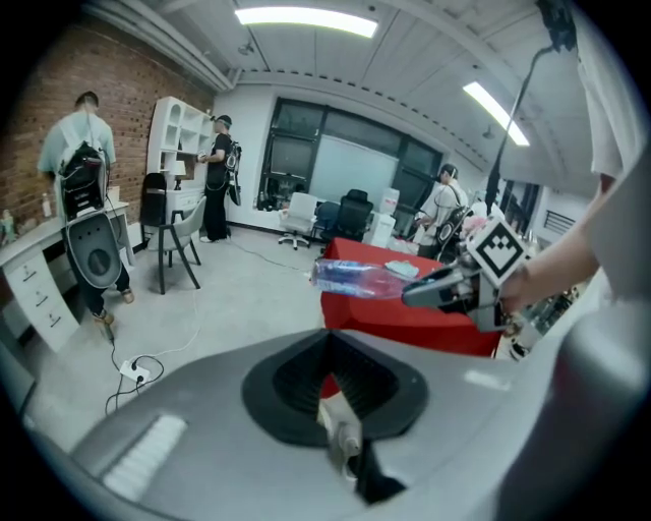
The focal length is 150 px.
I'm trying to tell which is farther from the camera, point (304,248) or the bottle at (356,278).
Point (304,248)
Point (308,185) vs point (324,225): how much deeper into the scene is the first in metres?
Around 0.53 m
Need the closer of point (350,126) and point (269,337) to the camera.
Point (269,337)
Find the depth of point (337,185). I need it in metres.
Around 2.90 m
